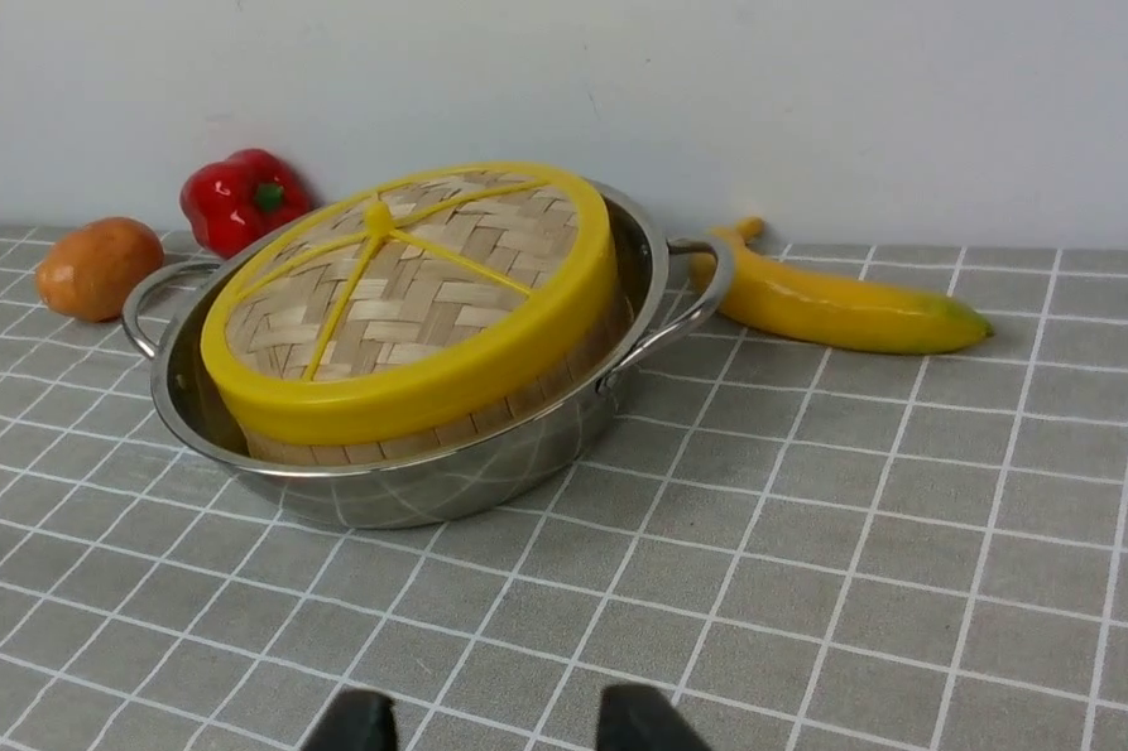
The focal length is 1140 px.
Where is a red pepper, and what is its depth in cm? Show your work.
Location: (245, 197)
Opposite edges: (192, 226), (289, 169)
Apparent size = √((289 − 192)² + (226 − 169)²) = 113 px
Real size ≈ 8.0 cm
Depth = focal length × real size ÷ apparent size = 1140 × 8.0 ÷ 113 = 80.7 cm
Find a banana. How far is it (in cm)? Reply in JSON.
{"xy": [835, 311], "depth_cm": 59.7}
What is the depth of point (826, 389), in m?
0.59
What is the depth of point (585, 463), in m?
0.59
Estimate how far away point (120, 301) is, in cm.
81.1
